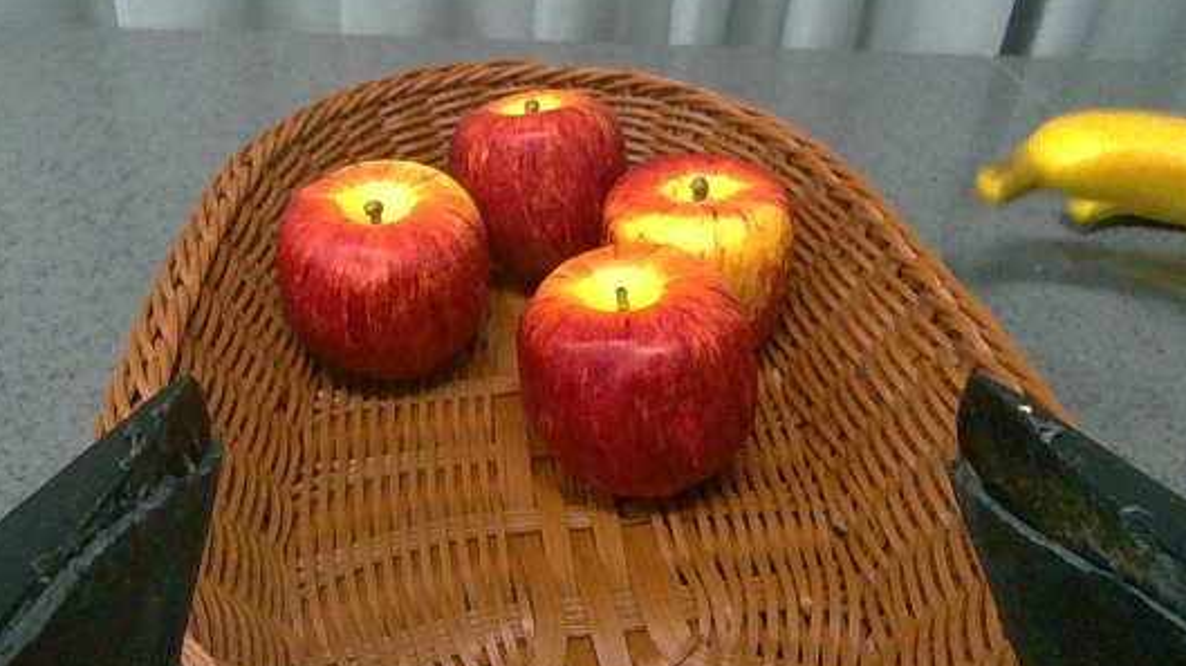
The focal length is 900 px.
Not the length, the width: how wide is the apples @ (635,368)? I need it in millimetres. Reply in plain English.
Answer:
Around 67 millimetres across.
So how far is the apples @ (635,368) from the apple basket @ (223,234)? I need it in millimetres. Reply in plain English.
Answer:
144 millimetres or so.
